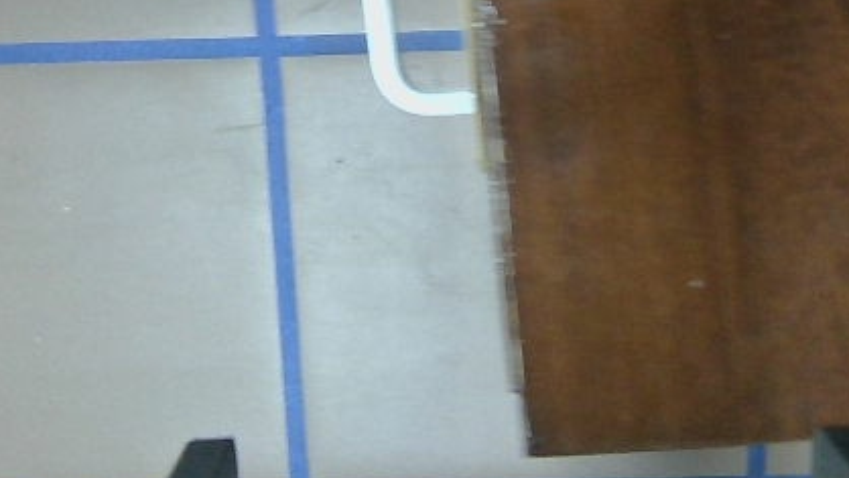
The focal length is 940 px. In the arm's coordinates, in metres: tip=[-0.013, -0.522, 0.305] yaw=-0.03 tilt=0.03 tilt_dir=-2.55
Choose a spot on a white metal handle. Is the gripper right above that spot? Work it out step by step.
White metal handle: at (390, 66)
Where the gripper would land: (499, 276)
Gap right in the image ≈ -0.046 m
Gap up in the image ≈ 0.044 m
Image right, in the arm's axes = (cos(yaw), sin(yaw)) = (cos(-0.03), sin(-0.03)) = (1.000, -0.030)
Image up, in the arm's axes = (-sin(yaw), cos(yaw)) = (0.030, 1.000)
Move = gap right × image right + gap up × image up = -0.046 × (1.000, -0.030) + 0.044 × (0.030, 1.000) = (-0.045, 0.045) m
Target = tip + move = (-0.013, -0.522) + (-0.045, 0.045) = (-0.058, -0.477) m
Distance to move = √((-0.045)² + 0.045²) = 0.064 m
Lined up (within 0.02 m)? 0.064 ≥ 0.02, so no
